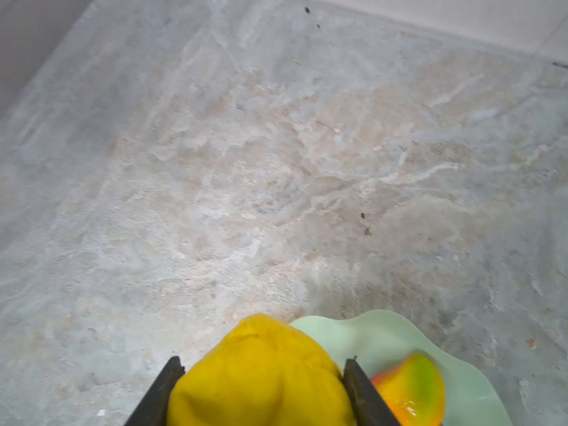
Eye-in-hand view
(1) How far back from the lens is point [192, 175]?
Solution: about 33.7 centimeters
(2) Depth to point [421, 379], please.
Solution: about 18.6 centimeters
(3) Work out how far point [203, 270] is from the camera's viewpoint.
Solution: about 29.4 centimeters
